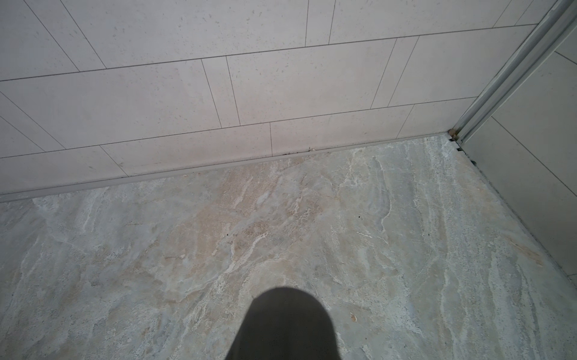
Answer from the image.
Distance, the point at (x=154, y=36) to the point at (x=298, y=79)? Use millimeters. 216
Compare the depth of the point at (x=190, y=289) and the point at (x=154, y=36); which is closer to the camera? point at (x=154, y=36)
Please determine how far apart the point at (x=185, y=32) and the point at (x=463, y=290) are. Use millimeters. 540
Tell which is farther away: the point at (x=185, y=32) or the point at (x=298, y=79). point at (x=298, y=79)
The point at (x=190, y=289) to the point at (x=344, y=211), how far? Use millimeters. 294
